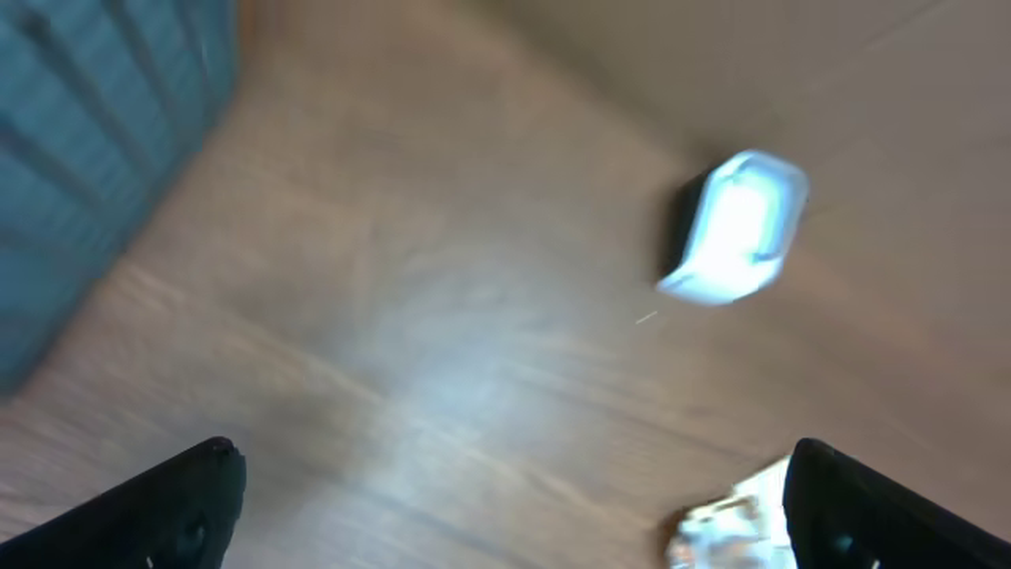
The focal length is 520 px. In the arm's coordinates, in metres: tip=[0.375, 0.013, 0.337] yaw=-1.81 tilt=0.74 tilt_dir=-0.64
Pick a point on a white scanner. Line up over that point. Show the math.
White scanner: pixel (735, 226)
Where the gripper would land: (364, 412)
Gap right in the picture ≈ 0.318 m
Gap up in the picture ≈ 0.170 m
Picture right, in the arm's axes = (cos(yaw), sin(yaw)) = (cos(-1.81), sin(-1.81)) = (-0.237, -0.972)
Picture up, in the arm's axes = (-sin(yaw), cos(yaw)) = (0.972, -0.237)
Move = gap right × picture right + gap up × picture up = 0.318 × (-0.237, -0.972) + 0.170 × (0.972, -0.237) = (0.090, -0.349) m
Goal = tip + move = (0.375, 0.013) + (0.090, -0.349) = (0.465, -0.336) m
Length of the move = √(0.090² + (-0.349)²) = 0.360 m
Lined up already (within 0.02 m)? 0.360 ≥ 0.02, so no
